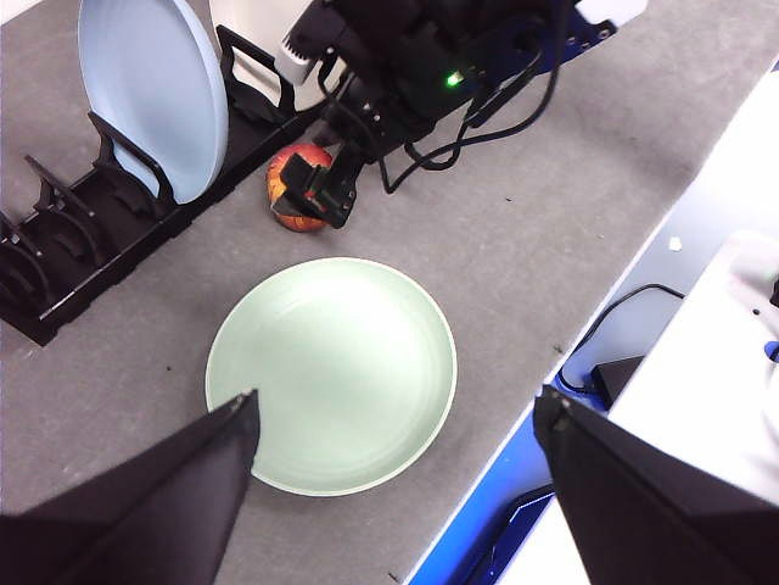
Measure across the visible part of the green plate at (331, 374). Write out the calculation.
Real size: about 19.8 cm
Edges: (269, 278), (401, 471)
Size in the image = sqrt((401 - 269)^2 + (471 - 278)^2) = 234 px
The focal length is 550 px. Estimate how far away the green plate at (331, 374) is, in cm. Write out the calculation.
Distance from the camera = focal length * real size / size in the image = 550 * 19.8 / 234 = 46.5 cm
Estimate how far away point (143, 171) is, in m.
0.528
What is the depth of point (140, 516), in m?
0.081
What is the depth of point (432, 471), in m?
0.428
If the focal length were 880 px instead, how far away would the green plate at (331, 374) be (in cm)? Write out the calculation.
Distance from the camera = focal length * real size / size in the image = 880 * 19.8 / 234 = 74.5 cm
